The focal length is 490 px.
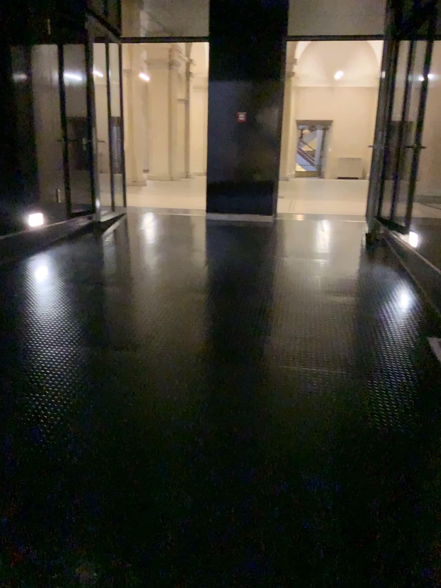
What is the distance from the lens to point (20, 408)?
7.81 feet

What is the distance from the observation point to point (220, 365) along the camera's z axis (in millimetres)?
2881

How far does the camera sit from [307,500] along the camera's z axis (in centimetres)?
181

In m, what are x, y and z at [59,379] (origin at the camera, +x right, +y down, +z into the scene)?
(-0.87, 0.50, 2.67)

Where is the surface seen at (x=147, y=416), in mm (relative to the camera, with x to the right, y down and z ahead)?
(-348, 614, 2342)

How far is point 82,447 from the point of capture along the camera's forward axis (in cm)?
211

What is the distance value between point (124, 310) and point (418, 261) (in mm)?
2795

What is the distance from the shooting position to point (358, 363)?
2889 millimetres

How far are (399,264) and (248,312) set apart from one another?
192cm

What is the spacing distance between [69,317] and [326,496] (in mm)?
2279

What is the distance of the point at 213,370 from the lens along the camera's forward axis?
9.27 feet

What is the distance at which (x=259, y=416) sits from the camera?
236 cm

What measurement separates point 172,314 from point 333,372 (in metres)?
1.31

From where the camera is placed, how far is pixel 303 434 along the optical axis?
7.25 ft

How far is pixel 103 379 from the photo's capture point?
269 cm

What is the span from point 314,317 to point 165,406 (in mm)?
1533

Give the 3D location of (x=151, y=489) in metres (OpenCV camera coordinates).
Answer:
(-0.26, 0.77, 1.87)

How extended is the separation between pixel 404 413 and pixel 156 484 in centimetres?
127
